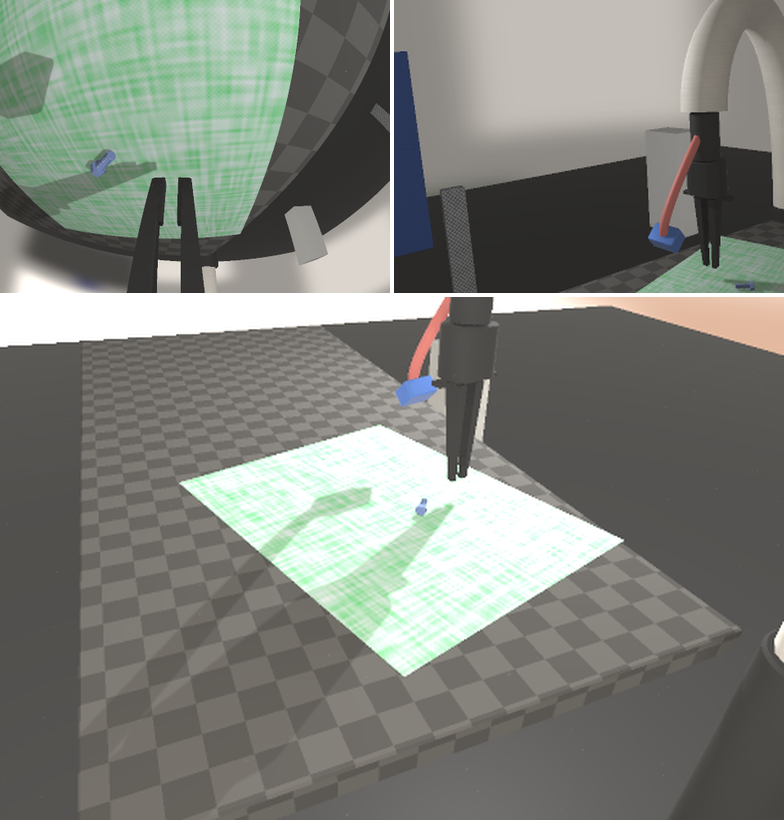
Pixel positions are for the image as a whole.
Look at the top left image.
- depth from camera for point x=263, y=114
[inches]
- 4.4 inches
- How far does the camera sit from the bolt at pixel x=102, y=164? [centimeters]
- 12.6 centimeters
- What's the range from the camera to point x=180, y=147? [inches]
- 5.1 inches
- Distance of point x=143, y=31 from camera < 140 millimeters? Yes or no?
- yes
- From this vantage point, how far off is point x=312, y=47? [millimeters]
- 80 millimeters
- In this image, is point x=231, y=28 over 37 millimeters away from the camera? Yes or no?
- yes
